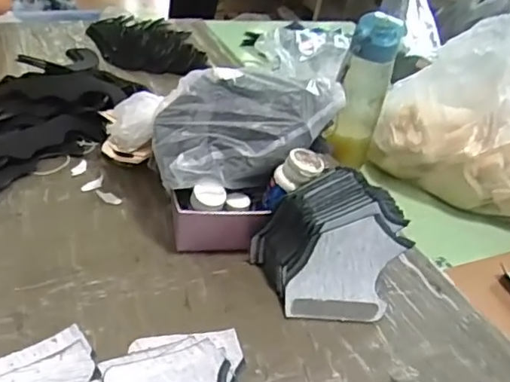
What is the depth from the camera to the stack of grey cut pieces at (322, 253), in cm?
59.5
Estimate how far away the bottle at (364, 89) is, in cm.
81.0
